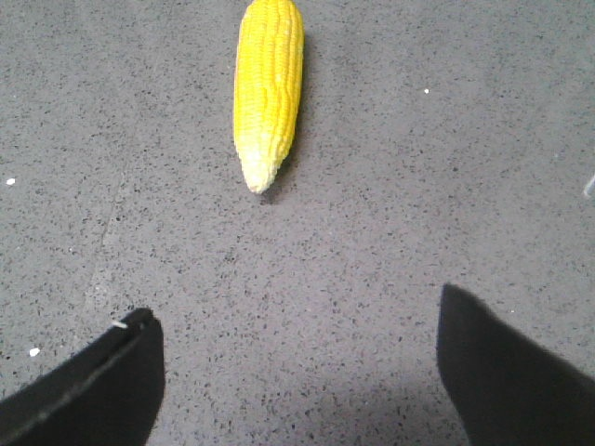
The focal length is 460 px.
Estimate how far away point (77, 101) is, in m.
0.372
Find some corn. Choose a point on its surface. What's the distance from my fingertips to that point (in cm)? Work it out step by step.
Where the fingertips would meet: pixel (306, 337), depth: about 11.7 cm
Corn: pixel (267, 87), depth: about 31.4 cm
Forward = object depth - fingertip depth = 31.4 - 11.7 = 19.7 cm
Right of the fingertips: about -2.2 cm
Down from the fingertips: about -11.7 cm
Distance = sqrt(forward^2 + right^2 + down^2) = sqrt(19.7^2 + (-2.2)^2 + (-11.7)^2) = 23.0 cm
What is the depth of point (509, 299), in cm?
26.9
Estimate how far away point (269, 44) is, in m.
0.335
